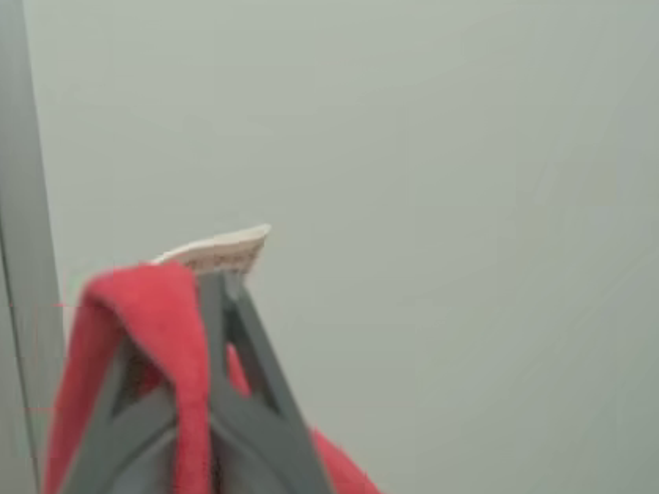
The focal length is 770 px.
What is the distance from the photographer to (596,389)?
3.216ft

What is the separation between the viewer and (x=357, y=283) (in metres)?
0.731

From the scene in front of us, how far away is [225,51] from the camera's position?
604mm

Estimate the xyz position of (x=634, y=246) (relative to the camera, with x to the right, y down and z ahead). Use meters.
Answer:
(0.351, -0.001, 0.956)

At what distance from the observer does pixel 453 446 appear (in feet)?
2.802

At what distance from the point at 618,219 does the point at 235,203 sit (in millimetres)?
496

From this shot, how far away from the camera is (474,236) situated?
80.4 cm

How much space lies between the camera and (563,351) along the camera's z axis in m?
0.926

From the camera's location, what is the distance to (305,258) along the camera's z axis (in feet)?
2.265

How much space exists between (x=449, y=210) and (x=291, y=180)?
0.186m

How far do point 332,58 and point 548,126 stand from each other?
0.278m

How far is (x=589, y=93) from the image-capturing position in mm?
852

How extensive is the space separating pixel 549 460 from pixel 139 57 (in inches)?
27.01

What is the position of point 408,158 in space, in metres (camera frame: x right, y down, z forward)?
(0.071, -0.082, 0.731)

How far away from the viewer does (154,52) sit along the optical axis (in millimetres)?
570

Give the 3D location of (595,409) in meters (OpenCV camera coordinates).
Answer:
(0.317, 0.198, 0.986)

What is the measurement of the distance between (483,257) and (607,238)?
19.1 centimetres

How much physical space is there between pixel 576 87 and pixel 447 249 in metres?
0.223
